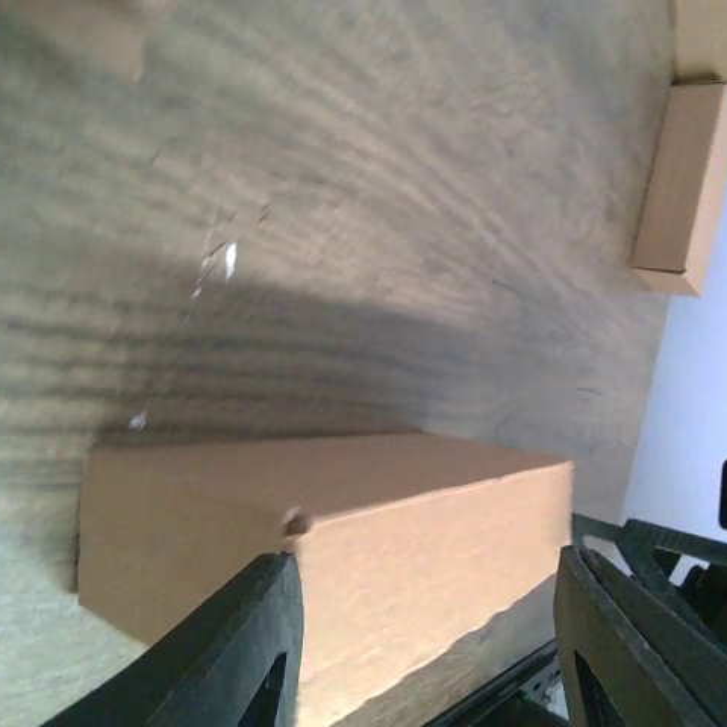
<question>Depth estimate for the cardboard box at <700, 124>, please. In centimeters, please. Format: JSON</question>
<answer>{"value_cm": 54.9}</answer>
